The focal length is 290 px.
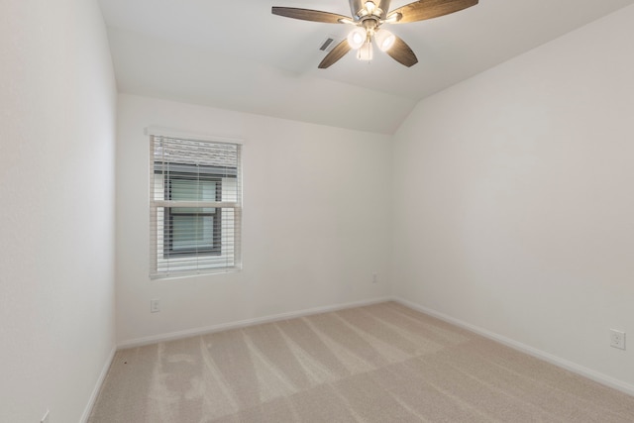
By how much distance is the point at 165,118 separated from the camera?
112 inches

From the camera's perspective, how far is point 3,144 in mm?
883

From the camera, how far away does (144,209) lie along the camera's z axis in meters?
2.78

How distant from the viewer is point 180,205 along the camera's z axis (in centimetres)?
298

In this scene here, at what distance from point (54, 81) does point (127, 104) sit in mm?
1621

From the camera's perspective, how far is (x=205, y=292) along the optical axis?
303 centimetres

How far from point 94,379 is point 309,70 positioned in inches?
120

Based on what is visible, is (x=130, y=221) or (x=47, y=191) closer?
(x=47, y=191)

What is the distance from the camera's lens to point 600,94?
7.24ft

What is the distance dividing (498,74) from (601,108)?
3.07ft

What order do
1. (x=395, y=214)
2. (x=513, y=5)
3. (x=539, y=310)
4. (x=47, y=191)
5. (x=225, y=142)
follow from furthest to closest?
(x=395, y=214), (x=225, y=142), (x=539, y=310), (x=513, y=5), (x=47, y=191)

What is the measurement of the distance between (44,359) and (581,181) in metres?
3.47

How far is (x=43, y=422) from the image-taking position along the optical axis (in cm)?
116

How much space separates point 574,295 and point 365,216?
225 centimetres

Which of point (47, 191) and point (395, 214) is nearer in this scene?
point (47, 191)

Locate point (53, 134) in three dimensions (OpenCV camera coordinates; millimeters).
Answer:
(-1133, -333, 1265)

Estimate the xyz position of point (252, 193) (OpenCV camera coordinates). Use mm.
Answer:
(-721, -198, 3260)

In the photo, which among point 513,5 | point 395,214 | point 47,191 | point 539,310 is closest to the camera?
point 47,191

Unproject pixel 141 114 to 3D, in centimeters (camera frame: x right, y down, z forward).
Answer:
(-165, -91, 276)

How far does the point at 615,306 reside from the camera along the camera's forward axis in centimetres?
214

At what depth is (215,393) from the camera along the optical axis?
6.65 ft

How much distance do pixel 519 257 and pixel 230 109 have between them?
3205 millimetres
